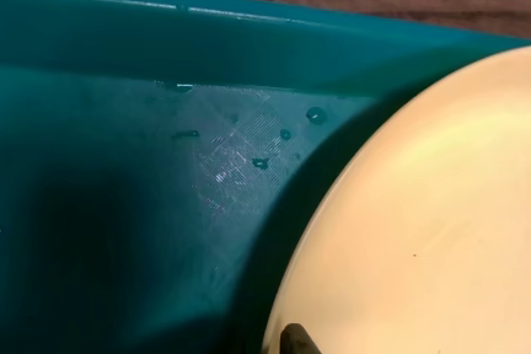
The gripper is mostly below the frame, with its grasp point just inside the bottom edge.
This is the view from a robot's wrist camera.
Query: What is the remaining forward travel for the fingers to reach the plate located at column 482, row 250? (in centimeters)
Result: About 3.2 cm.
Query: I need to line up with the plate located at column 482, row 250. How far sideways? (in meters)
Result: It's 0.068 m to the right.
